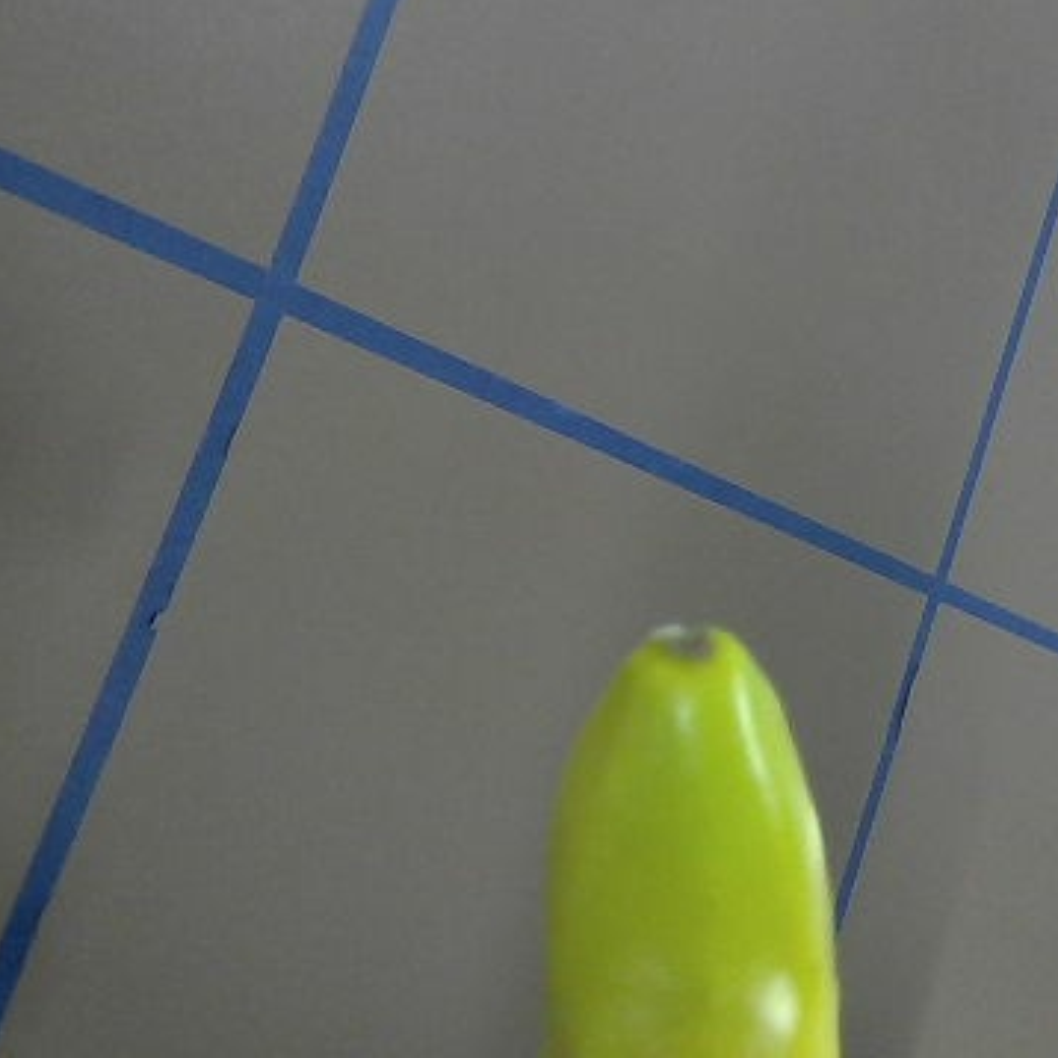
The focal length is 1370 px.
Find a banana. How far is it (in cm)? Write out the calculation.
Pixel: (687, 888)
Endpoints: (554, 842), (820, 842)
Span in pixels = 820 - 554 = 266 px
Real span ~ 3.0 cm
Distance = focal length * real span / span in pixels = 1370 * 3.0 / 266 = 15.5 cm
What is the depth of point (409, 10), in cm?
43.5
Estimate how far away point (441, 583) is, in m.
0.470
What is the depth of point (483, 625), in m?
0.483
